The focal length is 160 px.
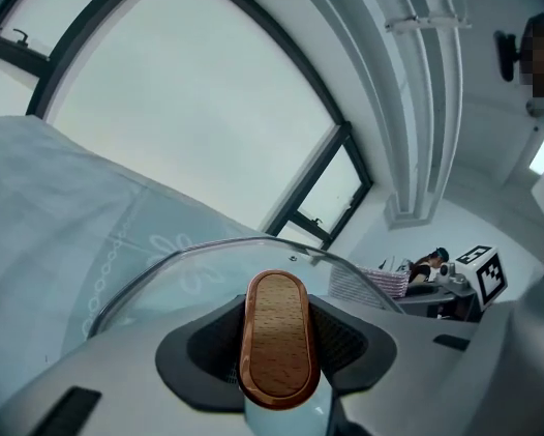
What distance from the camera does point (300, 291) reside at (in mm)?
95

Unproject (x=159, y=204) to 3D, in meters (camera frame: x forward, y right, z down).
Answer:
(0.377, -0.308, -0.037)

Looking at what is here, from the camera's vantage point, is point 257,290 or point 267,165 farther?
point 267,165

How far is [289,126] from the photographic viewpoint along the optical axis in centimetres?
97.6

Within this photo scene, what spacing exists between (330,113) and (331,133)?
158mm

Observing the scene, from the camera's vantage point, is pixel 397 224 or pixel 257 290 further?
pixel 397 224

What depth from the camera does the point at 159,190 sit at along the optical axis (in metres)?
0.451

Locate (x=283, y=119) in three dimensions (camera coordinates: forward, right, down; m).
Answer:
(0.936, 0.076, -0.653)

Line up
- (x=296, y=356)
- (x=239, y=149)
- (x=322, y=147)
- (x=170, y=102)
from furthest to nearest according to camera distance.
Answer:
(x=322, y=147) → (x=239, y=149) → (x=170, y=102) → (x=296, y=356)

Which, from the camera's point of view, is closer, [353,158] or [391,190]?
[353,158]

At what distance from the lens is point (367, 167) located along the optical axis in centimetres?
147.3

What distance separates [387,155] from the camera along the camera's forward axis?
1.132 metres

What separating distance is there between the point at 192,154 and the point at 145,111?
13.37 inches

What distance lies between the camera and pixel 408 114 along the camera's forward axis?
810mm

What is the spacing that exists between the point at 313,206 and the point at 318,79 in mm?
1020

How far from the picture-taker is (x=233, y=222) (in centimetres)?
65.7

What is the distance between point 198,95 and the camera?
650 millimetres

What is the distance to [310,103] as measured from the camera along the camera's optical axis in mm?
958

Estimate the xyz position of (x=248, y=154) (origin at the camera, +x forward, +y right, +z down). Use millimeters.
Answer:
(940, -147, -398)

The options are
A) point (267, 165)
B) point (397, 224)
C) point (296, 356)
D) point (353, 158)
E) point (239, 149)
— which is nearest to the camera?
point (296, 356)

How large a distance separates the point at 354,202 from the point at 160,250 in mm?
1867

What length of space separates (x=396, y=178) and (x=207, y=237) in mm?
1936

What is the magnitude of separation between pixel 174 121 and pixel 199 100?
168 mm
